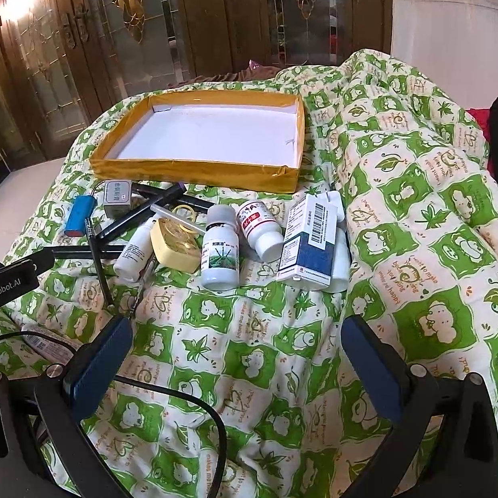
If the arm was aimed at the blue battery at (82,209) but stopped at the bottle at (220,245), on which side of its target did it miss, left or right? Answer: Right
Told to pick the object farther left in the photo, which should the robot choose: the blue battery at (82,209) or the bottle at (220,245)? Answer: The blue battery
